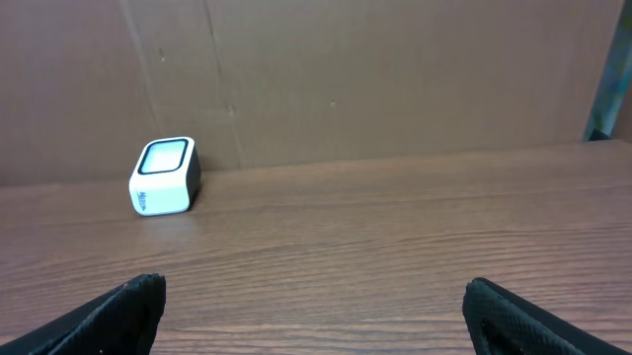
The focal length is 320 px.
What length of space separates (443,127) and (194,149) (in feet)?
1.517

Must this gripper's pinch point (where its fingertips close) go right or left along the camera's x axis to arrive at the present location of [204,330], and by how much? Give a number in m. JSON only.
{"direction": "left", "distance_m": 0.103}

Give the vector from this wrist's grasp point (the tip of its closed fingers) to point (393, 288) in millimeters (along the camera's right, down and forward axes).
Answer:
(83, 81, 234)

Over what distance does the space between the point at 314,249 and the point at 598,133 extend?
61.9 centimetres

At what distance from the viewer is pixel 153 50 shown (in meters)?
0.558

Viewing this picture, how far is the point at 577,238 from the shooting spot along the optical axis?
0.372 metres

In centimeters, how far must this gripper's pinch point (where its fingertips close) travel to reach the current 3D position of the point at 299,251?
30.7

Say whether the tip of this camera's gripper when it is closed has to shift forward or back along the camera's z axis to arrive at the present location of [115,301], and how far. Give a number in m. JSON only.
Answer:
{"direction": "back", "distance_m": 0.020}

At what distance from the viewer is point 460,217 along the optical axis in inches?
16.92

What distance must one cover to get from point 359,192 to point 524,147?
361 mm

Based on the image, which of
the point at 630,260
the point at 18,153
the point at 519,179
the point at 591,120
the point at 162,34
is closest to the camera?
the point at 630,260

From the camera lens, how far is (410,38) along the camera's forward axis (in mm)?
545

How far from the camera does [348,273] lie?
354 millimetres

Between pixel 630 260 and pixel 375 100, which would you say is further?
pixel 375 100

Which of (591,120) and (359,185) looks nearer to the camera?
(359,185)

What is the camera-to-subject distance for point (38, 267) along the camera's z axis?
417mm

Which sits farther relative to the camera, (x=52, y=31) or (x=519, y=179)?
(x=52, y=31)

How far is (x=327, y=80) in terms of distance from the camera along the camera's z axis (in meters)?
0.578

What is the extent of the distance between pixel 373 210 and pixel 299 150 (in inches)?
9.09

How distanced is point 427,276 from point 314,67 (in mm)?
395

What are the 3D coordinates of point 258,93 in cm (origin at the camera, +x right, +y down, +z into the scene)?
(-10.1, -15.3, 59.0)

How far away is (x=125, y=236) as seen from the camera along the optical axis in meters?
0.467

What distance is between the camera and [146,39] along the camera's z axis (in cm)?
54.9

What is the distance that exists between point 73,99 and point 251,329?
575mm

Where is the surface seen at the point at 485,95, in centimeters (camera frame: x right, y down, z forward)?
(31.6, -14.9, 58.5)

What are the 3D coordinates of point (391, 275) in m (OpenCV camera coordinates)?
(0.084, 0.107, 0.345)

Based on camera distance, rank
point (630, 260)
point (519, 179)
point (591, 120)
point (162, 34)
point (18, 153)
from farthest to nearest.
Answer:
point (18, 153), point (591, 120), point (162, 34), point (519, 179), point (630, 260)
